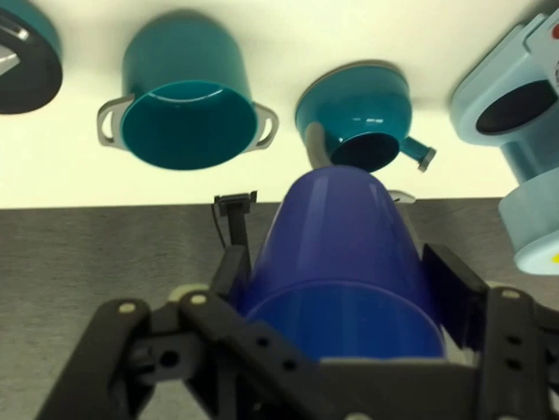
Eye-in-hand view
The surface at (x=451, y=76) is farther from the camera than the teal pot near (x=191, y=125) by 6.7 centimetres.
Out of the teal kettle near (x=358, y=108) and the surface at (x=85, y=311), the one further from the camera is the surface at (x=85, y=311).
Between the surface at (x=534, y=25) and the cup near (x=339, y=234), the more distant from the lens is the surface at (x=534, y=25).
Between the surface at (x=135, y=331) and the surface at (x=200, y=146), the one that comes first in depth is the surface at (x=135, y=331).
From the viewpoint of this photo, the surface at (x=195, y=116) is 41.7 centimetres away.
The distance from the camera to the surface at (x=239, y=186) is 62.0 centimetres.
